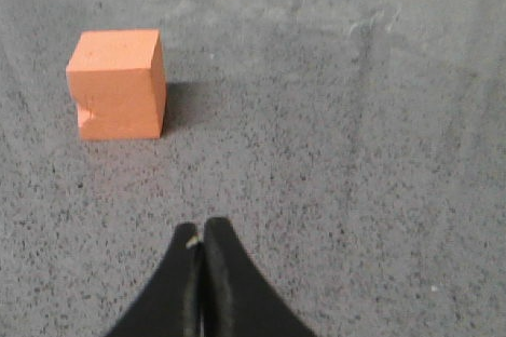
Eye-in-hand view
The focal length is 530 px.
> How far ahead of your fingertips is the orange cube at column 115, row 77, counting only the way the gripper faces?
25.1 cm
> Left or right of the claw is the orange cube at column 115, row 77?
left
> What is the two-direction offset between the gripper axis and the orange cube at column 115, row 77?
left by 6.3 cm and down by 3.2 cm
